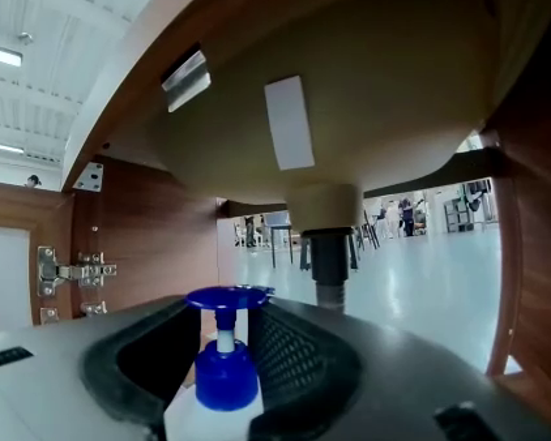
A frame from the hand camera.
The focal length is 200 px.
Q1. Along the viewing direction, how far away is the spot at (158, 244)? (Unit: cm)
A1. 30.6 cm.

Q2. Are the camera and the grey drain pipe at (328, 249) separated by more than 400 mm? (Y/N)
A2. N.

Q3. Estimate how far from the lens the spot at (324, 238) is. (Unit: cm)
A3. 19.2 cm.

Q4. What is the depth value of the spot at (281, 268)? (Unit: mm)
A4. 1931 mm.

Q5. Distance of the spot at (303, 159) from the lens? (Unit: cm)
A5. 13.7 cm.

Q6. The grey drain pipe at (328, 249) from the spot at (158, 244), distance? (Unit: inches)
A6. 11.0 in.

